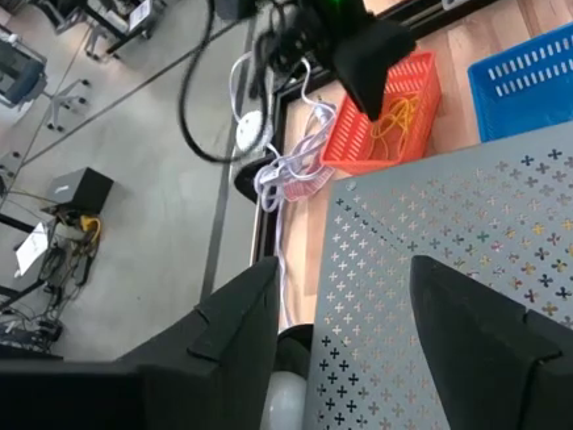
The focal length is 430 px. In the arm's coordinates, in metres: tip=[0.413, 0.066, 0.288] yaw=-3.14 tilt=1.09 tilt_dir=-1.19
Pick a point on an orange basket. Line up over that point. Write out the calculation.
Orange basket: pixel (381, 145)
Going straight down, the gripper lands at: (518, 384)
Error right in the image ≈ -0.111 m
Error up in the image ≈ 0.319 m
Image right, in the arm's axes = (cos(yaw), sin(yaw)) = (cos(-3.14), sin(-3.14)) = (-1.000, -0.002)
Image up, in the arm's axes = (-sin(yaw), cos(yaw)) = (0.002, -1.000)
Move = error right * image right + error up * image up = -0.111 * (-1.000, -0.002) + 0.319 * (0.002, -1.000) = (0.112, -0.319) m
New position = tip + move = (0.413, 0.066) + (0.112, -0.319) = (0.525, -0.253) m
Length of the move = sqrt(0.112^2 + (-0.319)^2) = 0.338 m
Lined up to begin with (within 0.02 m)? 0.338 >= 0.02, so no
